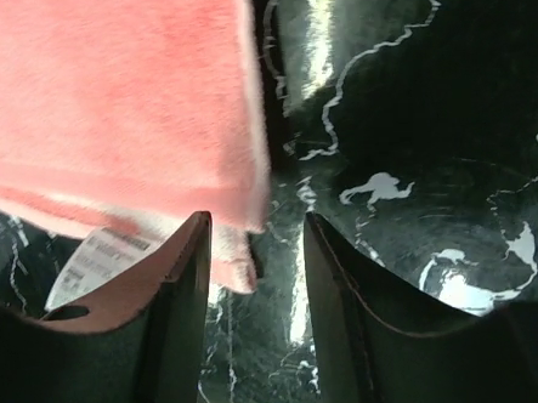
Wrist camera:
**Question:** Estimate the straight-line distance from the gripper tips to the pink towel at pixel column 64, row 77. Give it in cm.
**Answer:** approx. 8.7 cm

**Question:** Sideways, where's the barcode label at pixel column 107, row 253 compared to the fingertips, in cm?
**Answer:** 6.3 cm to the left

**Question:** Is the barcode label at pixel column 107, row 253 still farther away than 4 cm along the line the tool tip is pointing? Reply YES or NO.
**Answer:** NO

